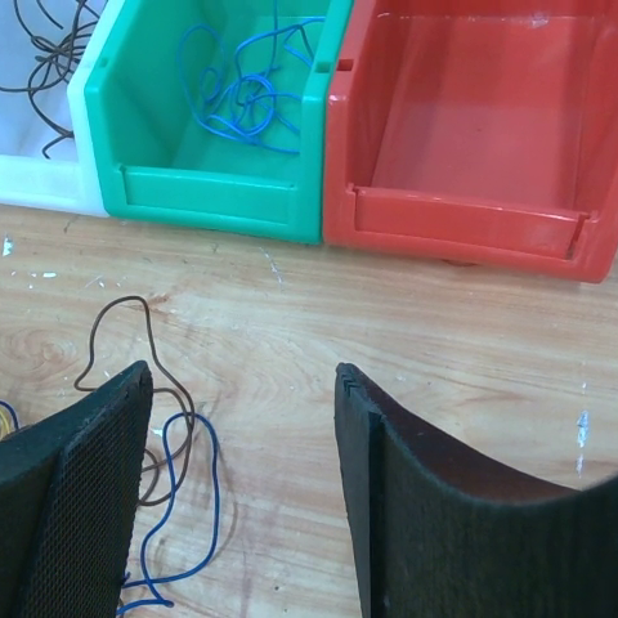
**Question:** Is the red bin at (461, 219) neither right of the centre nor in the exact middle of the photo?
**Answer:** No

**Question:** Were the photo reflected across its vertical midline, where would the green bin at (215, 198) end up, left or right?
**Answer:** Right

